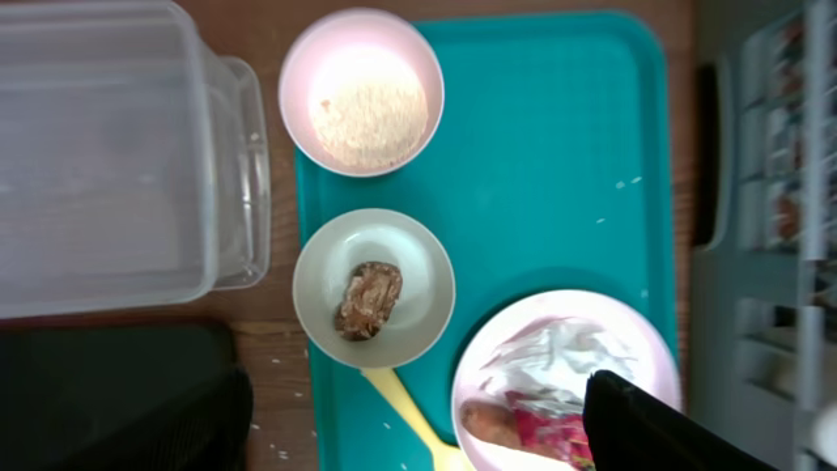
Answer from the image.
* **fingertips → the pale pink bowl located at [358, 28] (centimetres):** 29
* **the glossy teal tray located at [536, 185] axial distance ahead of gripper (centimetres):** 27
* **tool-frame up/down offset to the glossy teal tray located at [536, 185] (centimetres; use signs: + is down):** 5
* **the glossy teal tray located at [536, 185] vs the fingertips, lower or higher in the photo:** higher
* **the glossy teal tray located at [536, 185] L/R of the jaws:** right
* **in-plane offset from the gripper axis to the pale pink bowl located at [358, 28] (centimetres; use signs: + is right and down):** -4, -7
